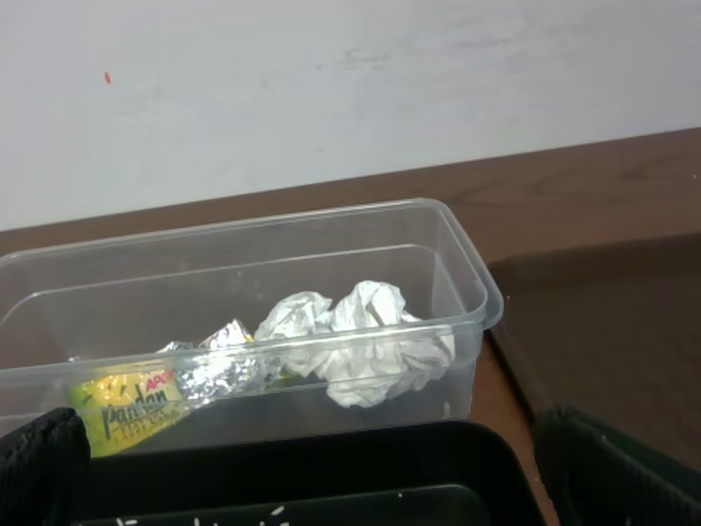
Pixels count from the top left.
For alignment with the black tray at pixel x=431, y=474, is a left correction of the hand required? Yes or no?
no
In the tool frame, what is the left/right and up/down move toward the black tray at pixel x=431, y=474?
6.6 cm to the right; 13.6 cm down
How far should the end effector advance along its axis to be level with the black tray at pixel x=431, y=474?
10.4 cm
